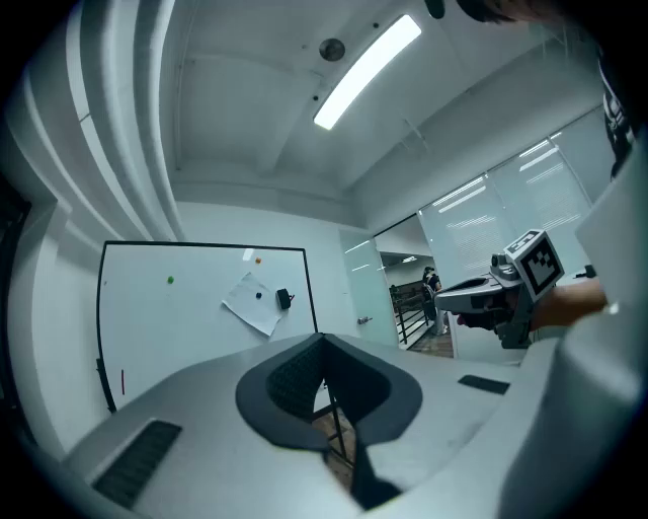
**Question:** What's the depth of the surface at 435,238 in this frame?
[A] 4 feet [B] 6 feet
**Answer:** B

**Question:** What's the depth of the surface at 458,186 in this frame?
[A] 9 feet [B] 1 foot [C] 3 feet [D] 5 feet
**Answer:** D

**Question:** What's the depth of the surface at 234,347 in this frame?
[A] 1 foot [B] 2 feet
**Answer:** B

**Question:** What's the depth of the surface at 380,308 in this frame?
[A] 17 feet [B] 8 feet
**Answer:** B

**Question:** What's the depth of the surface at 430,343 in this frame?
[A] 4 feet [B] 18 feet [C] 2 feet [D] 9 feet
**Answer:** D

**Question:** What's the depth of the surface at 388,290 in this frame?
[A] 9 feet [B] 14 feet
**Answer:** A

**Question:** Let me know whether the surface at 242,298 is farther from the camera than 4 feet.
[A] Yes [B] No
**Answer:** B

